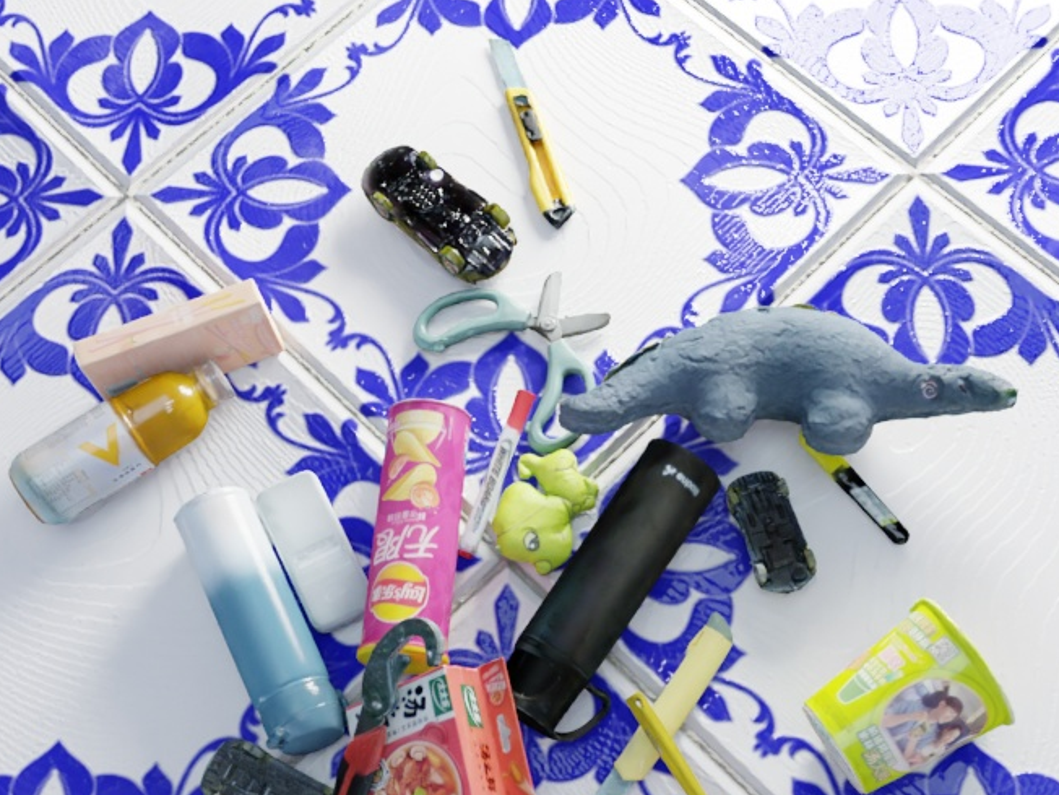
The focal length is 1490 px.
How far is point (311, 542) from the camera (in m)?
1.200
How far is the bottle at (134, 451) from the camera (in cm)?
123.1
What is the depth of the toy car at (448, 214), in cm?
130.3
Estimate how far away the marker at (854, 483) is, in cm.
120.4
